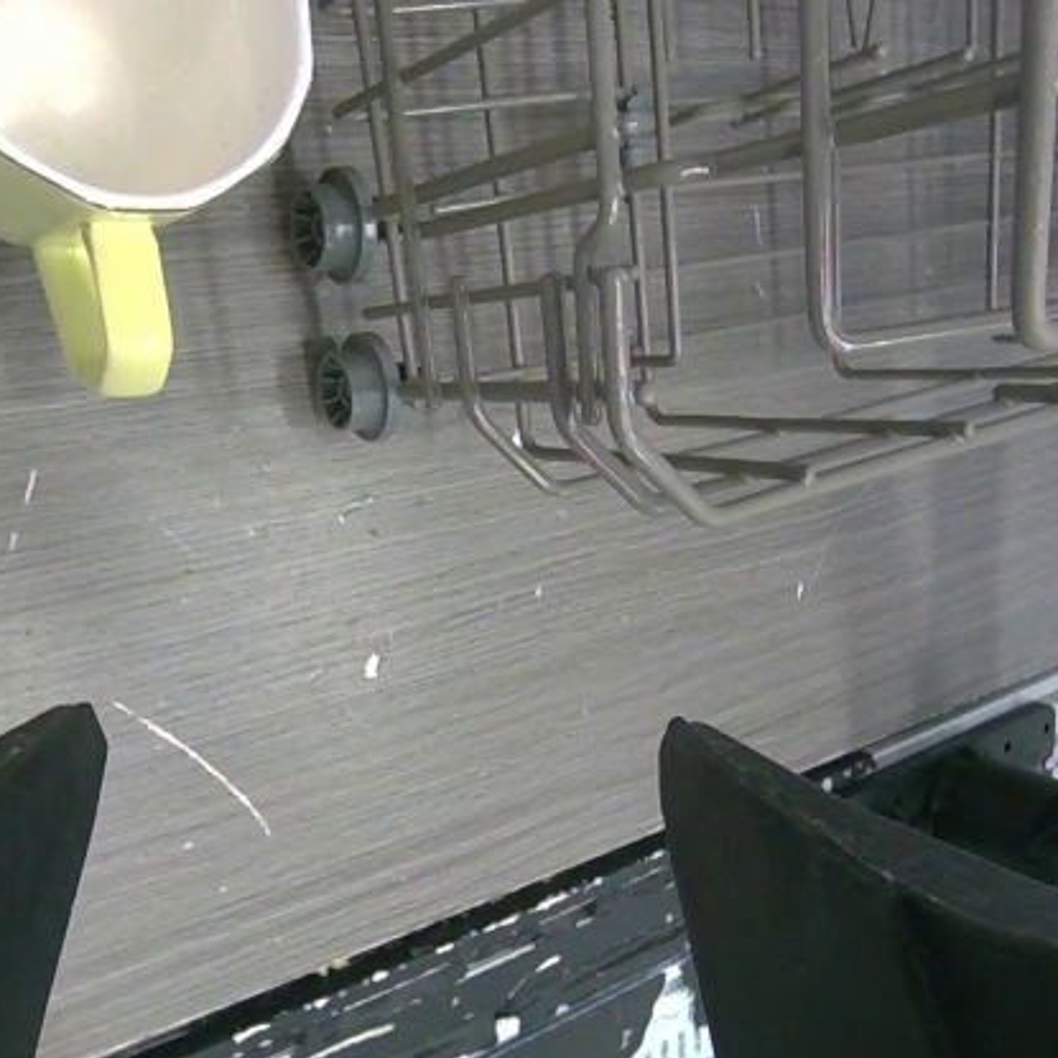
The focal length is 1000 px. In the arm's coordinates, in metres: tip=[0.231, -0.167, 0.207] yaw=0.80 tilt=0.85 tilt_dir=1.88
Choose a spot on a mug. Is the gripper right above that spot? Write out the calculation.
Mug: at (72, 126)
Spot straight below the gripper: (88, 582)
Gap right in the picture ≈ -0.004 m
Gap up in the picture ≈ 0.134 m
Picture right, in the arm's axes = (cos(yaw), sin(yaw)) = (cos(0.80), sin(0.80)) = (0.697, 0.717)
Picture up, in the arm's axes = (-sin(yaw), cos(yaw)) = (-0.717, 0.697)
Move = gap right × picture right + gap up × picture up = -0.004 × (0.697, 0.717) + 0.134 × (-0.717, 0.697) = (-0.099, 0.091) m
Target = tip + move = (0.231, -0.167) + (-0.099, 0.091) = (0.132, -0.076) m
Length of the move = √((-0.099)² + 0.091²) = 0.134 m
Lined up (within 0.02 m)? 0.134 ≥ 0.02, so no
